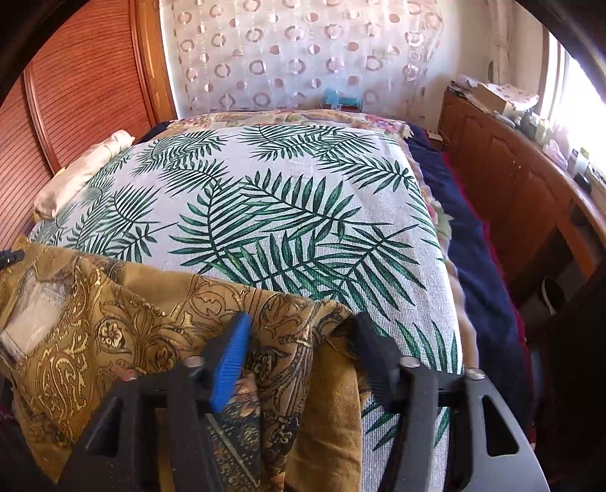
depth check: the dark blue blanket at pixel (477, 242) vs pixel (317, 98), which is farther
Answer in JSON. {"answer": "pixel (317, 98)"}
Give the depth of pixel (460, 131) relative to the camera. (in centimetres) Answer in JSON. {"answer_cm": 123.9}
Is pixel (414, 277) nearer than 30 centimeters to the camera or not? Answer in JSON. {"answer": true}
depth from camera for pixel (194, 74)
(in centimetres) Answer in JSON. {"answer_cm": 146.1}
How far away from the viewer does pixel (337, 118) sit in centimetres? Answer in JSON. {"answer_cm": 107.6}
240 centimeters — is pixel (432, 106) closer than that to the camera? Answer in JSON. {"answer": true}
Checking: how far is pixel (327, 223) from my camera right now in centimetres? Answer in JSON. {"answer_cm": 21.1}
